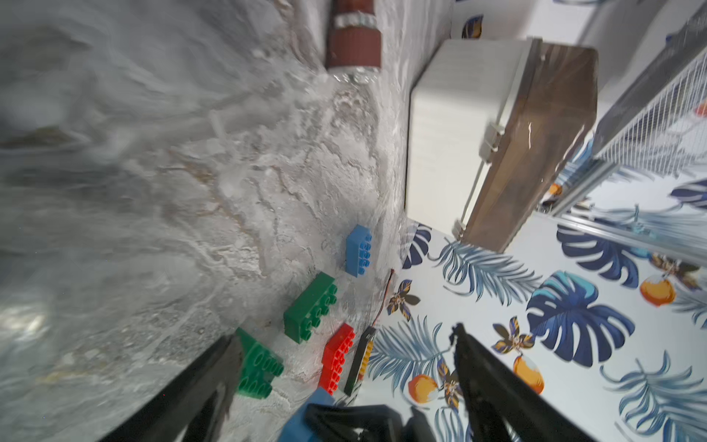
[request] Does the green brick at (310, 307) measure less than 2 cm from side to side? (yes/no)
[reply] No.
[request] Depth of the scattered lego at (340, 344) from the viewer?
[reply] 38.4 cm.
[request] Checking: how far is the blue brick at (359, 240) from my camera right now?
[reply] 32.1 cm.
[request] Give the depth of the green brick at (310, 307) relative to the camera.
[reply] 24.7 cm.
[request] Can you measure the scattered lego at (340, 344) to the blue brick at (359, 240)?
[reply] 17.4 cm.
